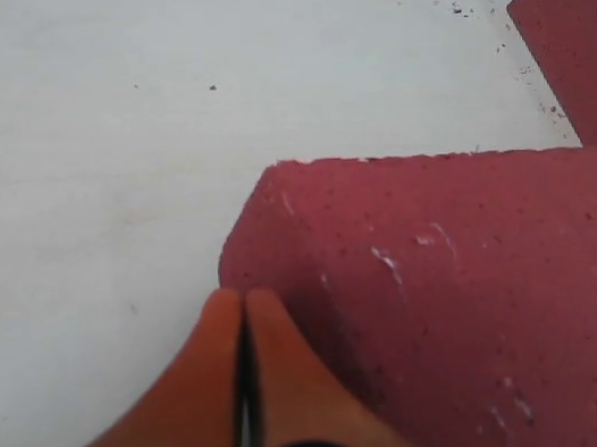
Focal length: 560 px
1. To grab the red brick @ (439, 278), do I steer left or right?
right
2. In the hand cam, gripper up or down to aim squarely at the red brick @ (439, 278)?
up
